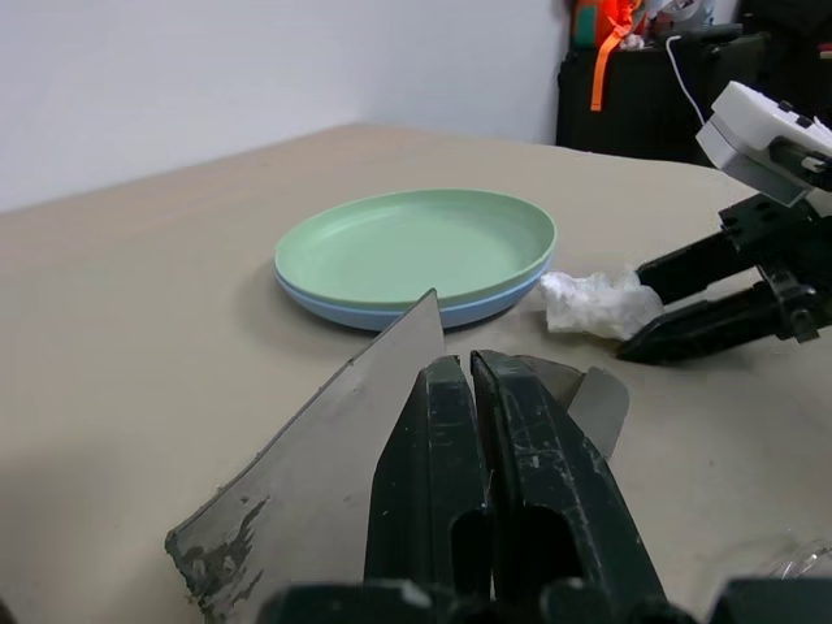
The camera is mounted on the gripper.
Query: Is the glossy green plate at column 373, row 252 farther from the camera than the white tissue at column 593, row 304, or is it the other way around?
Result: glossy green plate
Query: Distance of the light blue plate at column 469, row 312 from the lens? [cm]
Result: 28.0
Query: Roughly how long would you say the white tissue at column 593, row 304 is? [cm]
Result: 5.9
